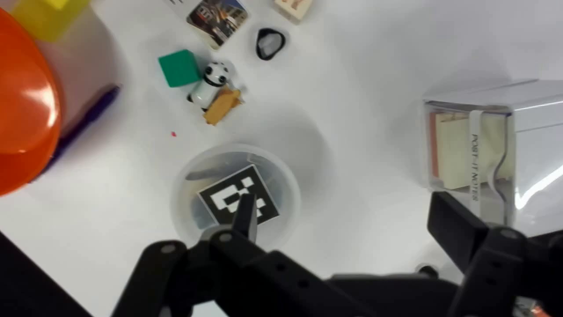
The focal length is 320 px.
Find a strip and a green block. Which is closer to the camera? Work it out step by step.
Strip: at (475, 164), depth ≈ 28.1 cm
Green block: at (180, 69), depth ≈ 31.5 cm
Depths: 28.1 < 31.5
Answer: strip
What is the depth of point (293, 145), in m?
0.38
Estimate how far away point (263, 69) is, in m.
0.35
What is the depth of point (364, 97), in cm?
36.7
